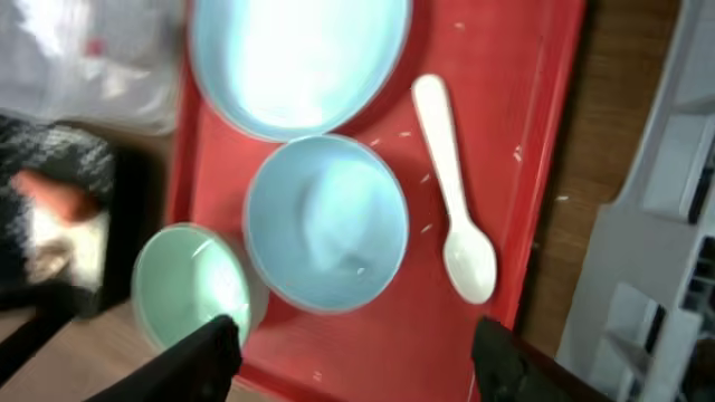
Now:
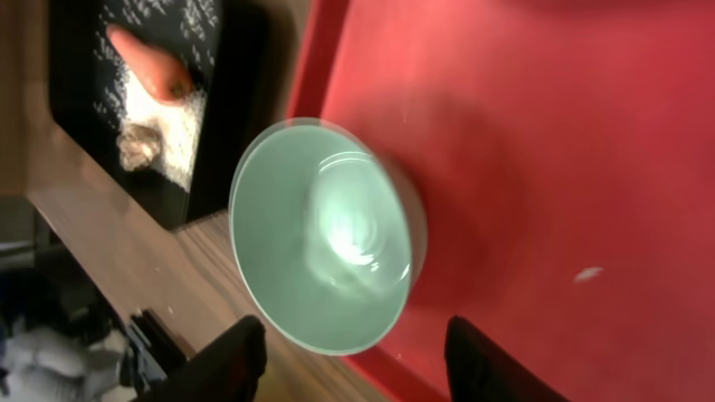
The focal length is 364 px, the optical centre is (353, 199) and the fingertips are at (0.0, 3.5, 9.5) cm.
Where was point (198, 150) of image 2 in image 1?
[106, 253]
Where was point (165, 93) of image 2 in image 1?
[73, 216]
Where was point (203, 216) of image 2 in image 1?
[113, 305]
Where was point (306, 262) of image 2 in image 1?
[196, 317]
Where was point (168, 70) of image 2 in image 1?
[74, 199]
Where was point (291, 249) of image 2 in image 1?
[184, 312]
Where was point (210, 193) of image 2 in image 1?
[115, 286]
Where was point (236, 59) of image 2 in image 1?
[128, 186]
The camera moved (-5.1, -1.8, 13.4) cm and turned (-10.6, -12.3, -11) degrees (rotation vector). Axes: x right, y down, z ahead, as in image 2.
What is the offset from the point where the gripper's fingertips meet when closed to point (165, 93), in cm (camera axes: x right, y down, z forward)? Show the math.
Match in image 1: (73, 216)
Lens distortion: small, but there's too little parallax to triangulate reliably
Depth ≈ 27.7 cm
Right of the camera ≈ -14.5 cm
Down from the camera ≈ -8.2 cm
Offset = (right, down, depth) - fingertips = (-14.5, -8.2, 27.7) - (0.0, 3.5, 9.5) = (-14.5, -11.7, 18.2) cm
Would the fingertips close on that exact spot? no
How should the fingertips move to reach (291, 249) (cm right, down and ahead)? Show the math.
Match in image 1: (184, 312)
Lens distortion: small
Without the rotation = (184, 312) rotated by (10.6, 12.3, 11) degrees = (265, 213)
Shift in y = 213 - 249 = -36 px
Pixels from centre = 213 - 199 = 14 px
Depth = (focal length × move down - pixels from centre × move ahead) / shift = (364 × (-1.8) - 14 × 13.4) / (-36) = (-655.2 - 187.6) / (-36) = -842.8 / (-36) = 23.4 cm
Right of the camera = (x - centre x) × depth / focal length = (291 - 353) × 23.4 / 364 = -4.0 cm
Down from the camera = (y - centre y) × depth / focal length = (249 - 199) × 23.4 / 364 = 3.2 cm
Offset = (right, down, depth) - fingertips = (-4.0, 3.2, 23.4) - (0.0, 3.5, 9.5) = (-4.0, -0.3, 13.9) cm
Would the fingertips close on that exact spot? no
